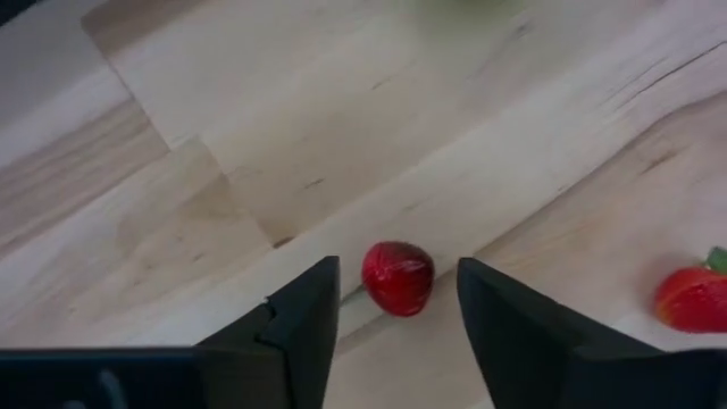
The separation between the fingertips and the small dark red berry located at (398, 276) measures 0.4 centimetres.
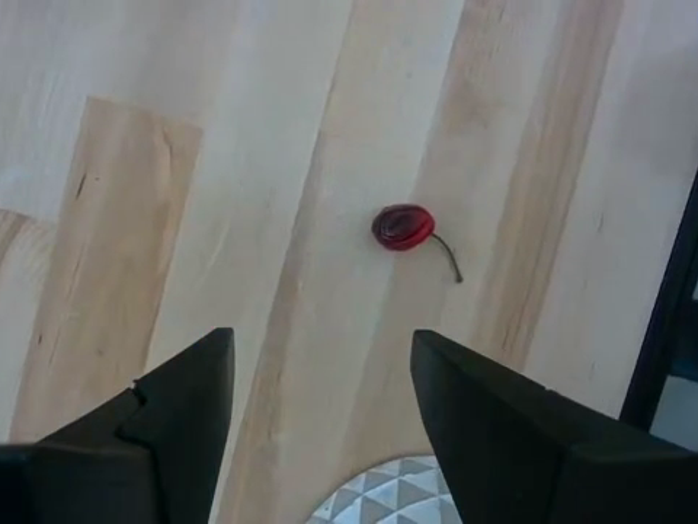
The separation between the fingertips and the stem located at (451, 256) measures 11.8 centimetres.
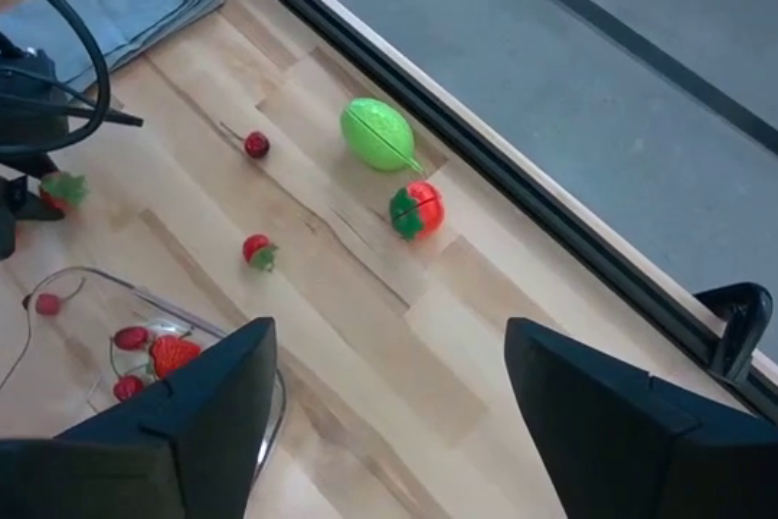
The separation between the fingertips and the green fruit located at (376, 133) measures 29.4 centimetres.
